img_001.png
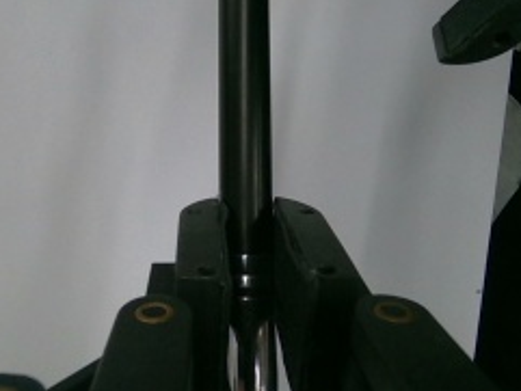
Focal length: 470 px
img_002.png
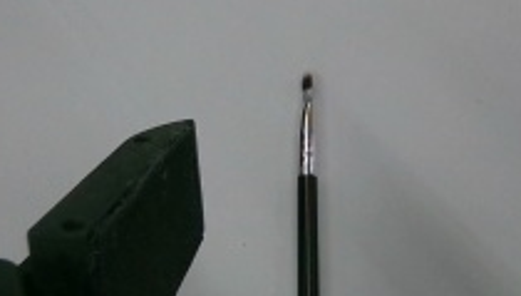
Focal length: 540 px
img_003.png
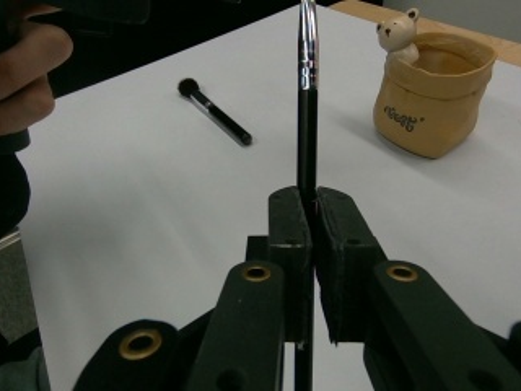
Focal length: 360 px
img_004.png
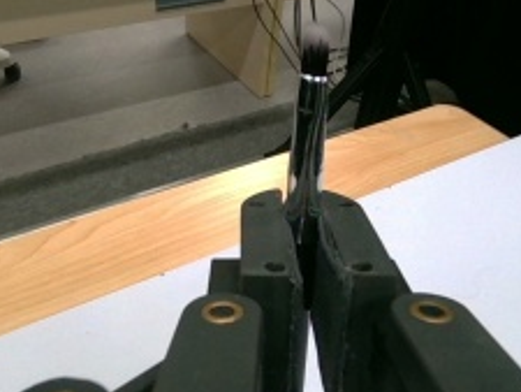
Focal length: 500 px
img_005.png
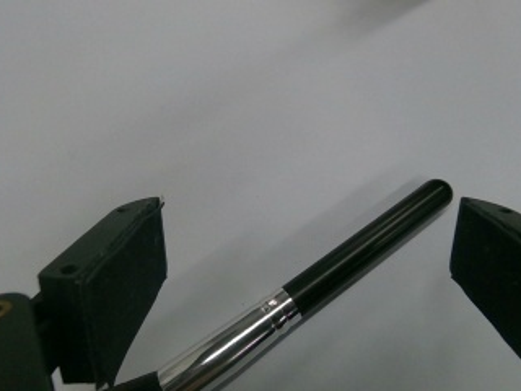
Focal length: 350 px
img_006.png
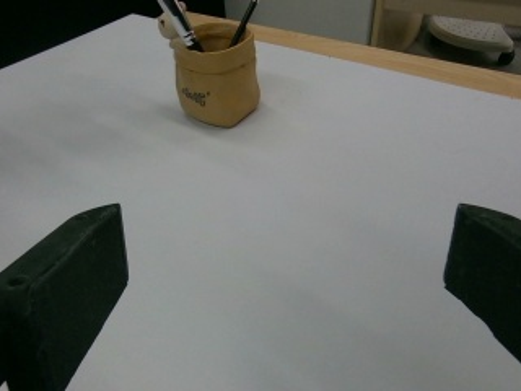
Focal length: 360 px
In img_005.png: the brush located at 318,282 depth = 11.6 cm
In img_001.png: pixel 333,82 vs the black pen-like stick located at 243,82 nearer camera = the black pen-like stick located at 243,82
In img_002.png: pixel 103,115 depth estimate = 18.6 cm
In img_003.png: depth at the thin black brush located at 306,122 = 8.8 cm
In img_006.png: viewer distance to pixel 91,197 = 29.4 cm
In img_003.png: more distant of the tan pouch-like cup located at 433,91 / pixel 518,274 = the tan pouch-like cup located at 433,91
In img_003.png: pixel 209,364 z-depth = 4.8 cm
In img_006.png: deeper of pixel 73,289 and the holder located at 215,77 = the holder located at 215,77
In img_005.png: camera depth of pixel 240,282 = 12.6 cm
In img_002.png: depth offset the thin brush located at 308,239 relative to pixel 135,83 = -3.3 cm
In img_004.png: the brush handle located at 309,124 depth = 9.9 cm
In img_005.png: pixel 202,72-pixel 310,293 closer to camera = pixel 310,293
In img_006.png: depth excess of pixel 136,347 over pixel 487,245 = 12.6 cm
